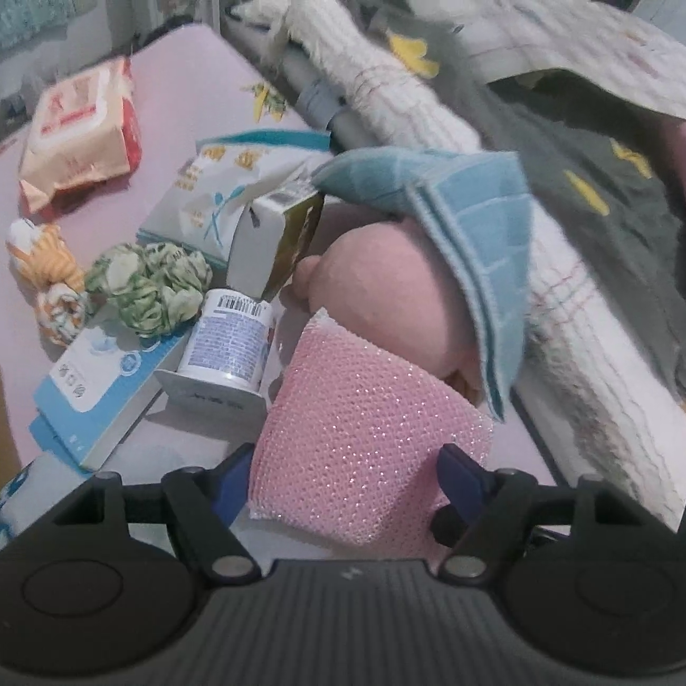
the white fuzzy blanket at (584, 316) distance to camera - 24.0 centimetres
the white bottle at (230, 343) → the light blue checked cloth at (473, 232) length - 13.6 centimetres
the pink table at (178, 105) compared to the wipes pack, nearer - the wipes pack
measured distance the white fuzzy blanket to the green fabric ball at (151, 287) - 27.7 centimetres
